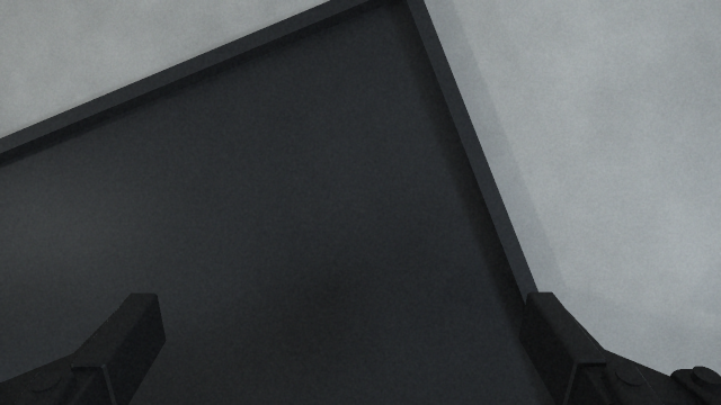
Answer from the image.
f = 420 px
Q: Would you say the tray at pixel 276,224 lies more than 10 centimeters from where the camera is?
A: yep
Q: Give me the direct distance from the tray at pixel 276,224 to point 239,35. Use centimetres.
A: 8.7
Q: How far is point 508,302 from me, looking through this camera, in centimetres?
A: 16.7
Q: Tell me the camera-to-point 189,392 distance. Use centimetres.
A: 17.9
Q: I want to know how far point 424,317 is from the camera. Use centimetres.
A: 17.0
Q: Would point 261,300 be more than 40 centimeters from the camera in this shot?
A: nope
